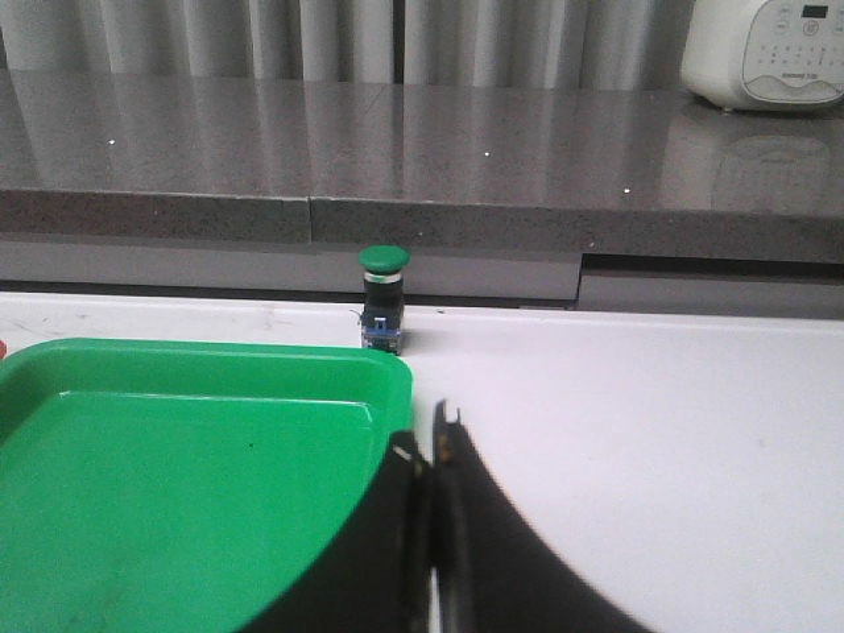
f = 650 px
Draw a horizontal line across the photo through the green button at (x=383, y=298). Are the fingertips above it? No
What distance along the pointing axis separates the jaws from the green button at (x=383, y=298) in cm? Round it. 34 centimetres
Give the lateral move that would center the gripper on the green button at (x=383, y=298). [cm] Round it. Left by 3 centimetres
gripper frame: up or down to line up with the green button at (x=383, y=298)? Down
